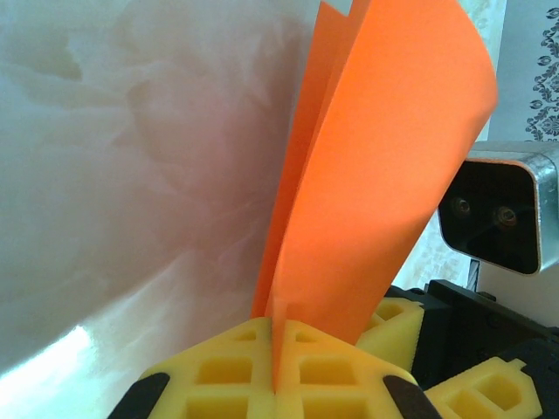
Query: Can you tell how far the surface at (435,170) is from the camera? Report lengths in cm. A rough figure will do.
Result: The depth is 11 cm.
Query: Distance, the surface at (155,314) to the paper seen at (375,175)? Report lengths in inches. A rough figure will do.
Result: Roughly 3 in in a straight line.
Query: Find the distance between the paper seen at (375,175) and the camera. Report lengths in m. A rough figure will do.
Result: The paper seen at (375,175) sits about 0.10 m away.
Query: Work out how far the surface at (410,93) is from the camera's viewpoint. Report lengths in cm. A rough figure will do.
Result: 10 cm.
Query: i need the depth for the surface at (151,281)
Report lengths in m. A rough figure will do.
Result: Estimated at 0.11 m.
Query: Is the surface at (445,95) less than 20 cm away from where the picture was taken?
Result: yes
